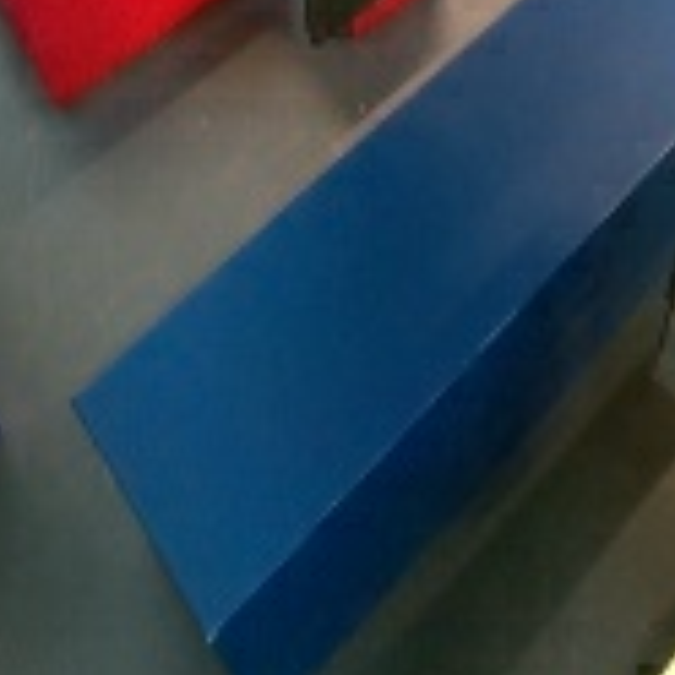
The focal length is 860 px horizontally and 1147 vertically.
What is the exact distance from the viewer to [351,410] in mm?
124

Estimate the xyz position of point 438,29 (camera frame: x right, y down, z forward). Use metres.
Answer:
(0.025, -0.056, 0.205)

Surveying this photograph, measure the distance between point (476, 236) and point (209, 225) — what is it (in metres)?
0.074

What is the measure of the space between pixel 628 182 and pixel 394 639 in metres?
0.070

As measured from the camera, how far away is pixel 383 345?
5.03 inches

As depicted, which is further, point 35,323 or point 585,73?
point 35,323

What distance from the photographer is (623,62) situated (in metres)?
0.145

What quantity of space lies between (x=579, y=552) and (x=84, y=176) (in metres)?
0.125

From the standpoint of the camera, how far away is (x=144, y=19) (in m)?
0.210

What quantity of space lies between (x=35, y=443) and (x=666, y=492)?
12.0 cm

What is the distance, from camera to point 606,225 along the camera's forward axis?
0.134 metres

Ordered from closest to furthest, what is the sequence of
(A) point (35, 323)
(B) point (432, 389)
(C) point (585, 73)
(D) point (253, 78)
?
(B) point (432, 389) < (C) point (585, 73) < (A) point (35, 323) < (D) point (253, 78)

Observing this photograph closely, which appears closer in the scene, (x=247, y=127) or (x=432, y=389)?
(x=432, y=389)

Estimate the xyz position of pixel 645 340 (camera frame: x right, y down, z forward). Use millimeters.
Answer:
(61, 0, 163)

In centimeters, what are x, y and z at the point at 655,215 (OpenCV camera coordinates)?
(5.7, -1.6, 14.6)

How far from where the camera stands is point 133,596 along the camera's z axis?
0.514 feet

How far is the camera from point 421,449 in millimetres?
129

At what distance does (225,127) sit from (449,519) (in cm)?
8.9

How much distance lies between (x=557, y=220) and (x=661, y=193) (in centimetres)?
2.4

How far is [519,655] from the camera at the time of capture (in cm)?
14.2

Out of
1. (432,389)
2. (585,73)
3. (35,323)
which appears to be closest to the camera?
(432,389)

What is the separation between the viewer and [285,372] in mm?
128
